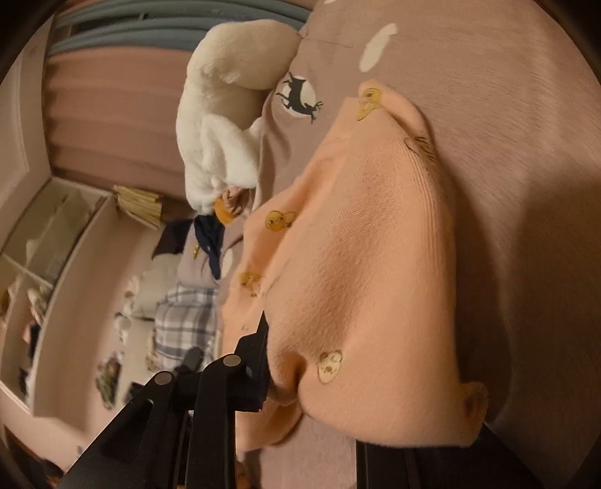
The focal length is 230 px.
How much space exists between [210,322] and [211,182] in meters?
0.508

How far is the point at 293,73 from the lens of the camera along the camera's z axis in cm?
26.5

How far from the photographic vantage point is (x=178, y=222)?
1337 millimetres

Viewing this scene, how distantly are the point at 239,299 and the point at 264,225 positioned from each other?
124mm

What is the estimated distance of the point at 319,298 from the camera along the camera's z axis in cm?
7.3

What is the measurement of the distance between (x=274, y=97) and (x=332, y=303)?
377mm

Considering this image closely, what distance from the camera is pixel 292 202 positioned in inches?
6.63

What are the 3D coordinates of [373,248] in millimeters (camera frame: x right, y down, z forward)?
(23, -3, 70)

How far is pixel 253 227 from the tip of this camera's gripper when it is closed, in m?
0.103

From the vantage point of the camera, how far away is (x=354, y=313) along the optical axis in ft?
0.229

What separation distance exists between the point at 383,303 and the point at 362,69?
0.720 ft

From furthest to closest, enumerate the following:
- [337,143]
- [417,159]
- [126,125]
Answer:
1. [126,125]
2. [337,143]
3. [417,159]

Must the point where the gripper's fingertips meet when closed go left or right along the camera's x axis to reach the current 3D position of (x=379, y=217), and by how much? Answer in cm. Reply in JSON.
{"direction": "right", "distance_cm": 2.4}

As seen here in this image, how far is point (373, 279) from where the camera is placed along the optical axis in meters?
0.068

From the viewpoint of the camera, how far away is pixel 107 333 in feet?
3.292

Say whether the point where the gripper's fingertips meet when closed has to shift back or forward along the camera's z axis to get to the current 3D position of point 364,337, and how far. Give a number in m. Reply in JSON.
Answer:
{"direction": "back", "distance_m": 0.066}

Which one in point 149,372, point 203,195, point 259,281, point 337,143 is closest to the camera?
point 337,143

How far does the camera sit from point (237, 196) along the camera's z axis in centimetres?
45.7

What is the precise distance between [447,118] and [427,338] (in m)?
0.083

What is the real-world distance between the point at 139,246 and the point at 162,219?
25.9 cm

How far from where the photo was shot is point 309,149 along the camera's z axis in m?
0.253

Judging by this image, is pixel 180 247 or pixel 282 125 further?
pixel 180 247

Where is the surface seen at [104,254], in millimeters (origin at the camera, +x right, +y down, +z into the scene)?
(-1397, -31, 1220)

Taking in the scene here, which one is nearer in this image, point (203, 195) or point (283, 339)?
point (283, 339)

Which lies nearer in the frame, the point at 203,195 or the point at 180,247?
the point at 203,195

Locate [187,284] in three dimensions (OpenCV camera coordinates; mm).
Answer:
(-459, 107, 864)

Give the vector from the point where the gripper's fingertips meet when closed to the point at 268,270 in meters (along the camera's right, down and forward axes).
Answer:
(-0.032, -0.025, 0.094)
